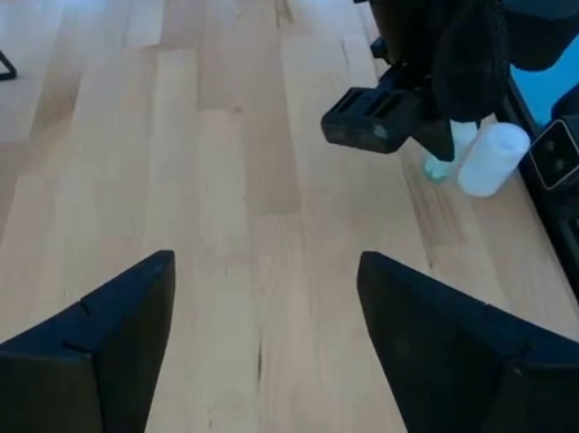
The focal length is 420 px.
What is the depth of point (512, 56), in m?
0.24
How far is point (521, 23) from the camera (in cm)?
21.7
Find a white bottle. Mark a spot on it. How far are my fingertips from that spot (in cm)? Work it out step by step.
Where the fingertips would meet: pixel (267, 277), depth ≈ 11.0 cm
White bottle: pixel (503, 143), depth ≈ 30.5 cm
Forward = object depth − fingertip depth = 30.5 − 11.0 = 19.5 cm
Right of the fingertips ≈ 19.1 cm
Down from the fingertips ≈ -6.4 cm
Total distance = √(forward² + right² + down²) = √(19.5² + 19.1² + (-6.4)²) = 28.0 cm
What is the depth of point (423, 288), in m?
0.08
